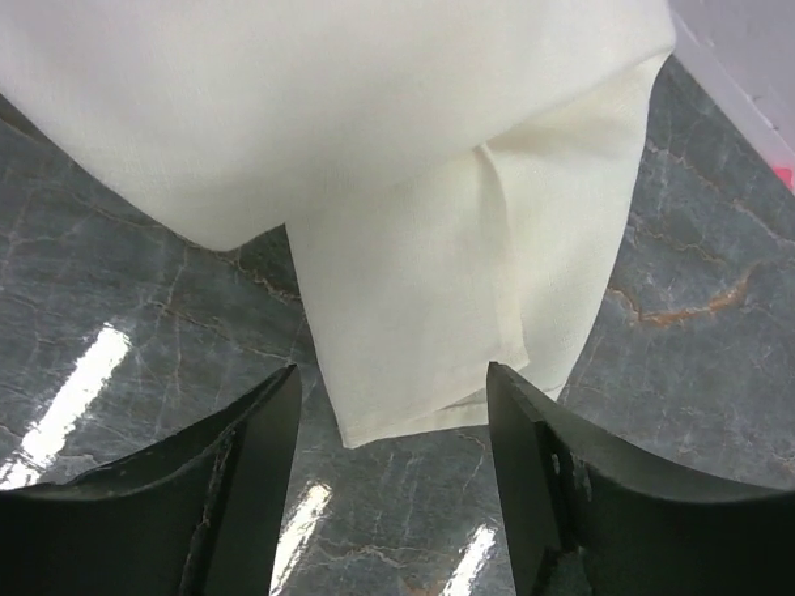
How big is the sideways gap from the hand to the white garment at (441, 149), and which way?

right by 1.5 cm

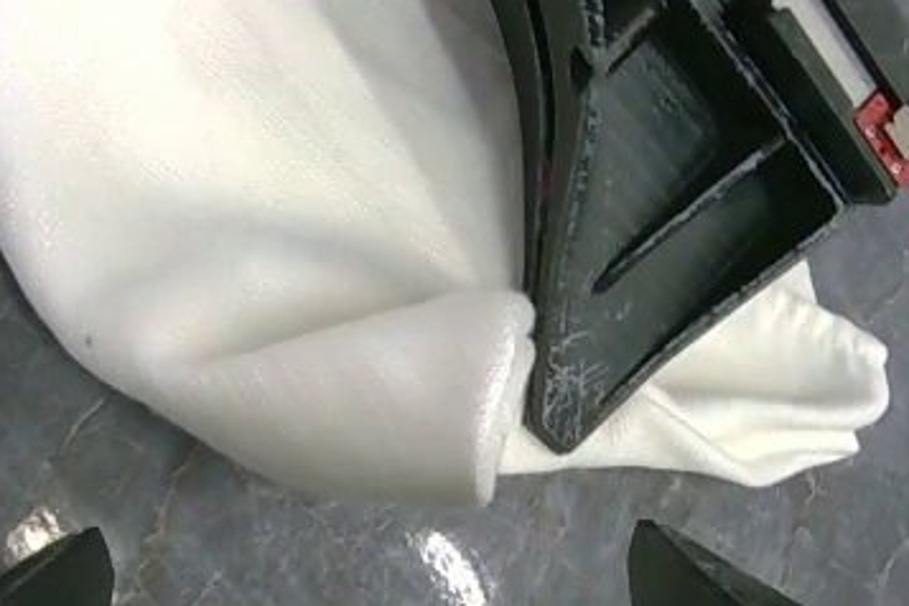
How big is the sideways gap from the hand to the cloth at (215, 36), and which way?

left by 3.1 cm

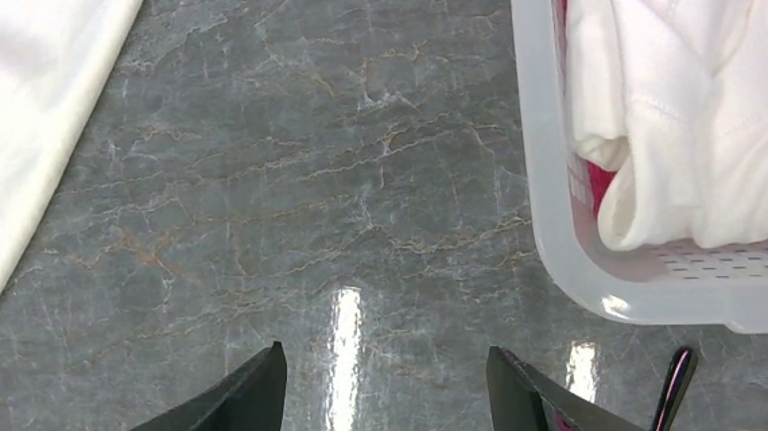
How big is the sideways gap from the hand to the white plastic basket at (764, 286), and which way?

right by 12.7 cm

